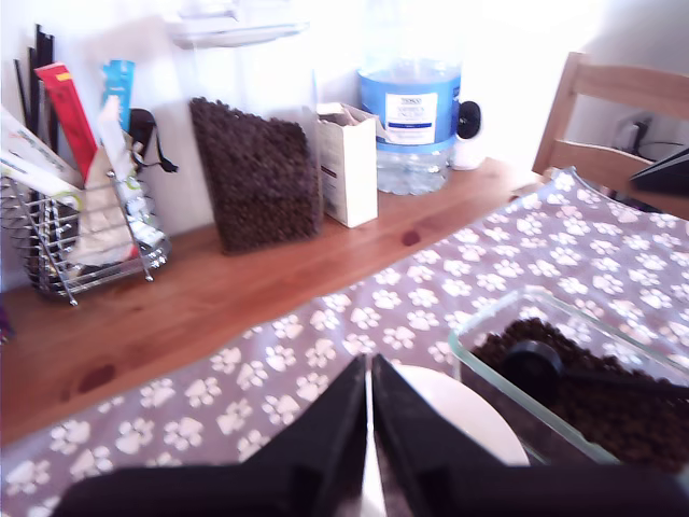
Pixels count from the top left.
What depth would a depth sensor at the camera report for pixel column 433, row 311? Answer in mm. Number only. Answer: 531
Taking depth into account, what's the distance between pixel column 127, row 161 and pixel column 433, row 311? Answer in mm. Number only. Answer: 370
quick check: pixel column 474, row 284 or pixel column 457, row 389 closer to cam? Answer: pixel column 457, row 389
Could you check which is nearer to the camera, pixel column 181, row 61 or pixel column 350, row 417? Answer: pixel column 350, row 417
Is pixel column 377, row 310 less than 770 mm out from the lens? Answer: Yes.
